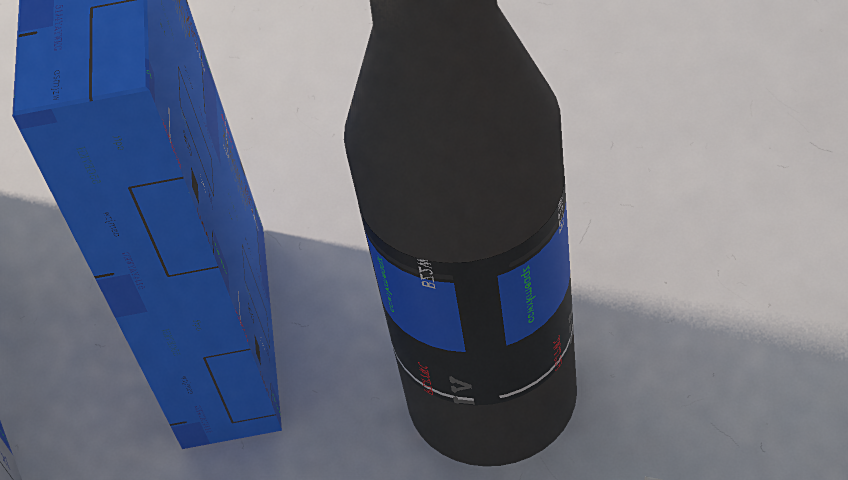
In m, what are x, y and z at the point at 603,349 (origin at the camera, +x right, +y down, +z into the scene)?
(0.064, 0.039, 0.495)

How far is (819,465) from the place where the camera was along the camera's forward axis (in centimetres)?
45.8

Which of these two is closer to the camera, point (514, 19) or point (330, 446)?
point (330, 446)

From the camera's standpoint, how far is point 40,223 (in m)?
0.564

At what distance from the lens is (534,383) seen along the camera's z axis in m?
0.439

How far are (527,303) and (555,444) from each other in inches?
3.42

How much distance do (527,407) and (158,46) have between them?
16.4cm

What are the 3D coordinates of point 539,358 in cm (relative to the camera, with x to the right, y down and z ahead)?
(3.6, 3.7, 43.1)

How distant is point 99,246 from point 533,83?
0.134 m

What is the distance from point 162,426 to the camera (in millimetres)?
497

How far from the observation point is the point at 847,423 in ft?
1.529

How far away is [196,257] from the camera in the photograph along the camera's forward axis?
0.409 m

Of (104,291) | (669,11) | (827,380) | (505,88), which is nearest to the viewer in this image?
(505,88)

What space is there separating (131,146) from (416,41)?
8.6 centimetres

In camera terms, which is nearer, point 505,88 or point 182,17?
point 505,88

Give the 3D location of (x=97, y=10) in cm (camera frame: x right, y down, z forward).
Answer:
(-8.8, -6.2, 37.5)

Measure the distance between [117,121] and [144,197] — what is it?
0.031m

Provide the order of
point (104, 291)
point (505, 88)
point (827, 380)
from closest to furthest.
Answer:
point (505, 88) < point (104, 291) < point (827, 380)

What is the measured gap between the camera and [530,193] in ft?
1.217

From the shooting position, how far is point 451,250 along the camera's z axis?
1.239 feet

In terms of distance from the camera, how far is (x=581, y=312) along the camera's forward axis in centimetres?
50.6

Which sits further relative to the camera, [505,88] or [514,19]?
[514,19]

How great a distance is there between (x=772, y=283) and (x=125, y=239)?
23.7 centimetres
